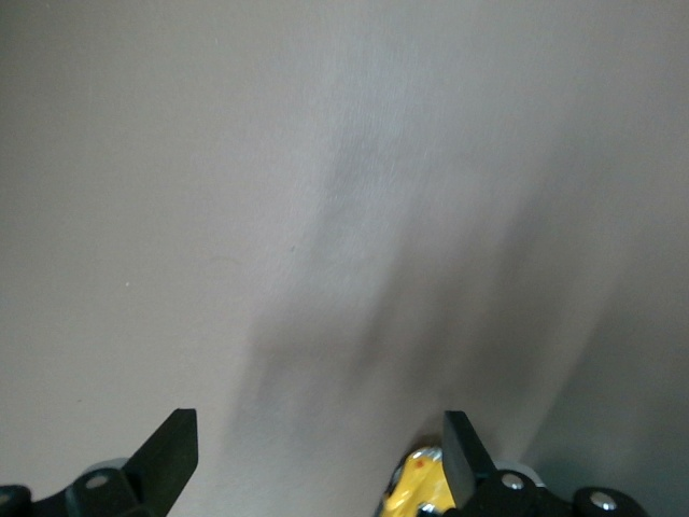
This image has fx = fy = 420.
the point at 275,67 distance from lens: 0.203 m
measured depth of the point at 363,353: 0.212 m
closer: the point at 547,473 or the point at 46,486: the point at 547,473
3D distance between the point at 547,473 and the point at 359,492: 0.096 m
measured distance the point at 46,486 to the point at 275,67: 0.267 m
